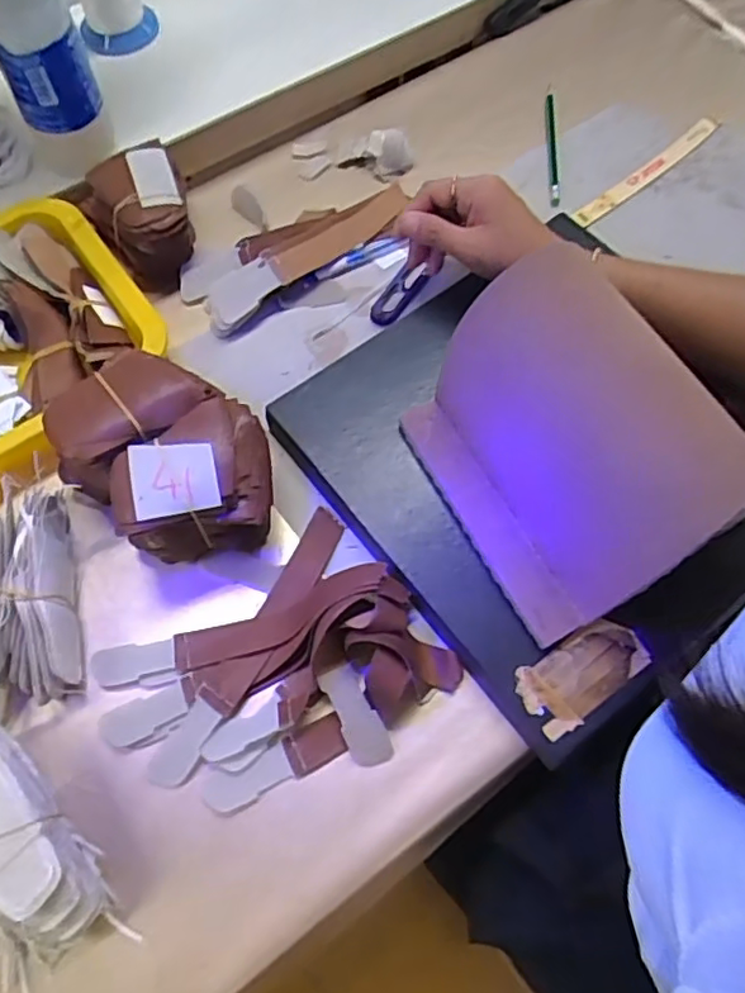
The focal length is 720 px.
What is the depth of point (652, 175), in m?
0.637
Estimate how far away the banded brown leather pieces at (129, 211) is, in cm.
57.6
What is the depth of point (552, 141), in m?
0.648
